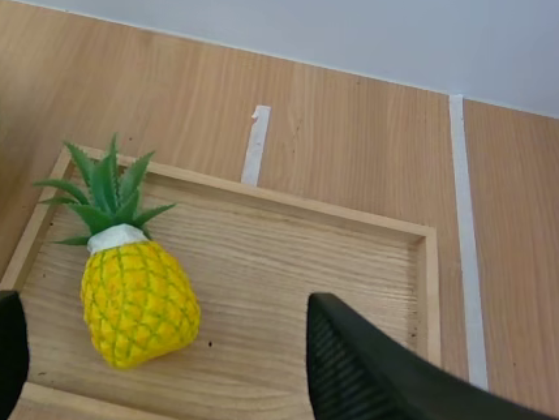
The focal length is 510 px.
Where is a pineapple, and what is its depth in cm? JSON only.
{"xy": [137, 296], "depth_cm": 25.4}
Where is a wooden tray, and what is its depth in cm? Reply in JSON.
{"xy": [256, 251], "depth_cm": 33.7}
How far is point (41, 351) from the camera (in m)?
0.289
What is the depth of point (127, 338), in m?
0.250
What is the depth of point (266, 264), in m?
0.333
